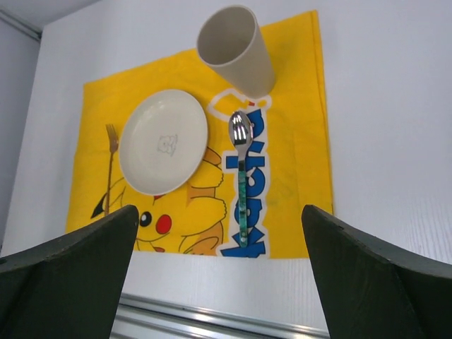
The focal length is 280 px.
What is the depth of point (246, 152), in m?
0.446
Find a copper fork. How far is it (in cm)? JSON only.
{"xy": [114, 139], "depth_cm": 59.1}
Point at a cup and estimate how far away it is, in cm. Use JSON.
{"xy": [231, 47], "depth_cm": 41.7}
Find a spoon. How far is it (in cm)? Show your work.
Position in the image: (241, 130)
Edge pixels: (240, 111), (240, 246)
Apparent span = 246 - 111 = 135 px
Physical span: about 21.0 cm
Distance from the camera = focal length * physical span / apparent span = 280 * 21.0 / 135 = 43.6 cm
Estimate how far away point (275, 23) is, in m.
0.470
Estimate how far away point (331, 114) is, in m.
0.401
